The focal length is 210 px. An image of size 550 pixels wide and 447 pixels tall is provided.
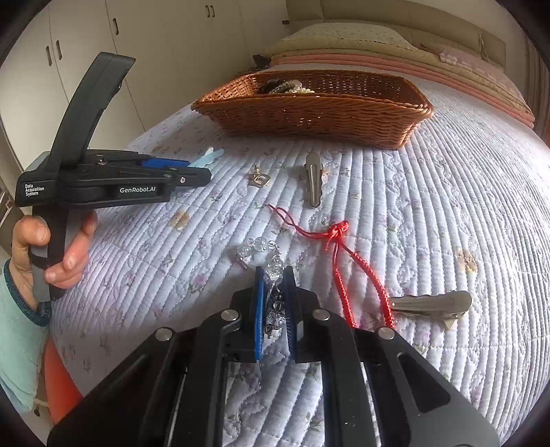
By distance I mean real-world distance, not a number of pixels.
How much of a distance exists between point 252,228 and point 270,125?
142 mm

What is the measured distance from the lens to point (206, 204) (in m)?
0.181

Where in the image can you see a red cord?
(338, 230)

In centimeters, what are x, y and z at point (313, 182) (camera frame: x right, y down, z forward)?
(3.3, -3.5, 17.3)

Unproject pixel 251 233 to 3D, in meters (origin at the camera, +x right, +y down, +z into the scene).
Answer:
(-0.016, 0.007, 0.152)

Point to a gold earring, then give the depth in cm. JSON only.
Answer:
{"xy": [259, 178], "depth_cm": 19.5}

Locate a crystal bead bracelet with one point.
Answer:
(261,248)

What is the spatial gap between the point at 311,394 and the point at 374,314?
5.5 centimetres

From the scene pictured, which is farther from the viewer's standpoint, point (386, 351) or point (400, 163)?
point (400, 163)

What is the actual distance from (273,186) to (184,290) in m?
0.112

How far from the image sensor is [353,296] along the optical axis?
0.109m

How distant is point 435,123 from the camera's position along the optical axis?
256mm

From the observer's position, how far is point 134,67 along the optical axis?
2.409 ft

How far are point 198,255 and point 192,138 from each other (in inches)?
9.08

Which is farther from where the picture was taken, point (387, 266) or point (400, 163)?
point (400, 163)

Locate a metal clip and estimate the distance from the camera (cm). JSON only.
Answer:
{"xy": [313, 184], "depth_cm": 17.2}

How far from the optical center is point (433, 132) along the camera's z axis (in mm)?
231

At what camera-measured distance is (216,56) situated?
4.123 feet

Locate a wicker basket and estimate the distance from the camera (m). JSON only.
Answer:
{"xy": [309, 116], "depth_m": 0.197}

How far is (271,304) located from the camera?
0.350 ft

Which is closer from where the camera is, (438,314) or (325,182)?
(438,314)

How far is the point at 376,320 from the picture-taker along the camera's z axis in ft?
0.319
